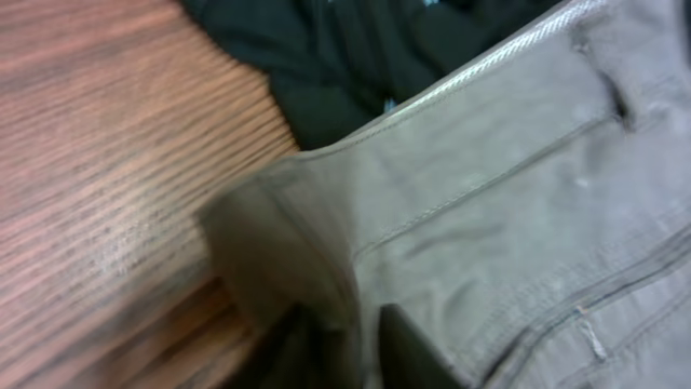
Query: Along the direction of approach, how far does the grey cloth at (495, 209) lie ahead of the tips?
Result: 50 mm.
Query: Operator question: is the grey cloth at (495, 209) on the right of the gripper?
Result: Yes.
